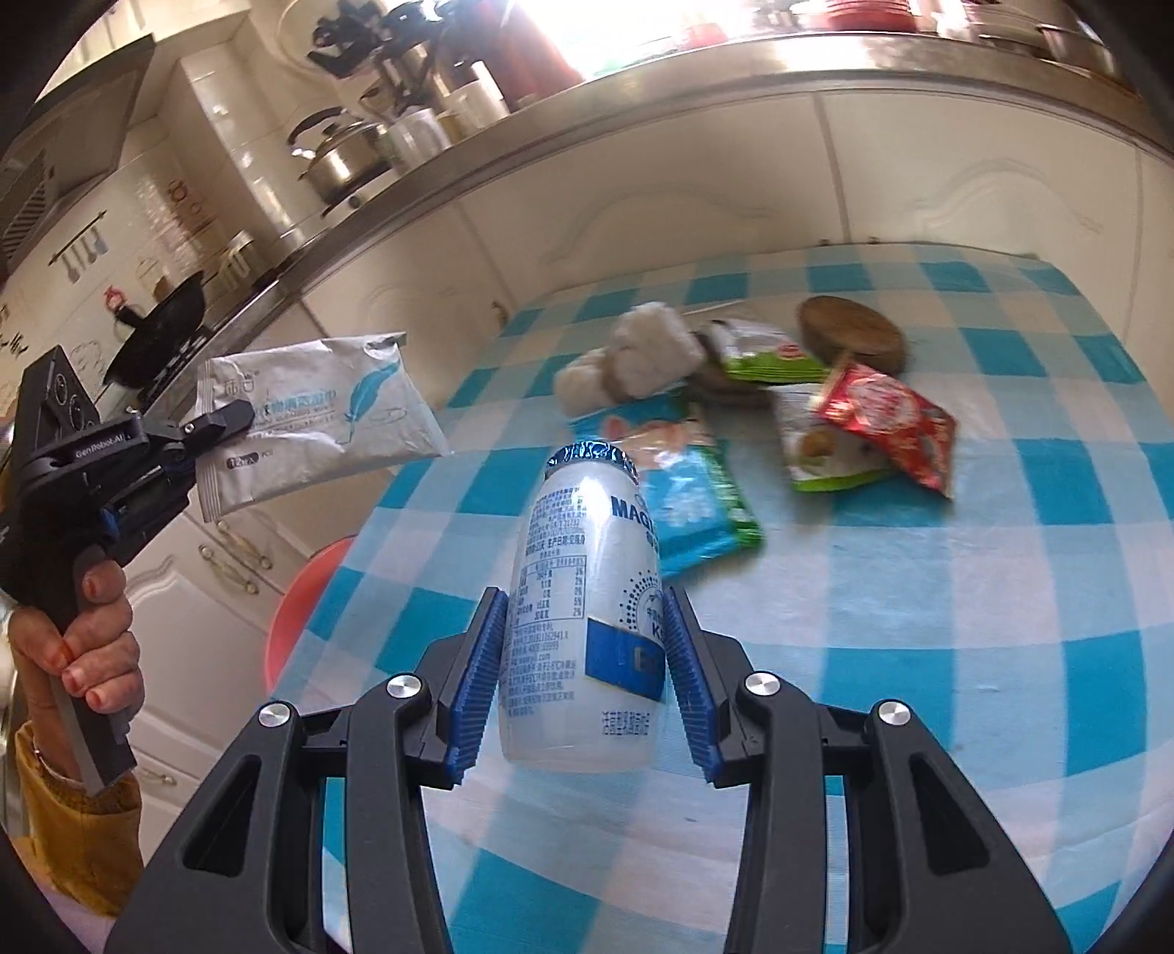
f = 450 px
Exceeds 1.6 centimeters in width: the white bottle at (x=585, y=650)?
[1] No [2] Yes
2
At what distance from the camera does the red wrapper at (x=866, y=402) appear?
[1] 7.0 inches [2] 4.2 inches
1
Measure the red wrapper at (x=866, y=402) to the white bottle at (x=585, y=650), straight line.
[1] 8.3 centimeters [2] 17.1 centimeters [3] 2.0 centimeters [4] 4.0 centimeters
2
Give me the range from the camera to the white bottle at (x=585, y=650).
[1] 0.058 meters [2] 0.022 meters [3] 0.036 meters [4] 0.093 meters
4
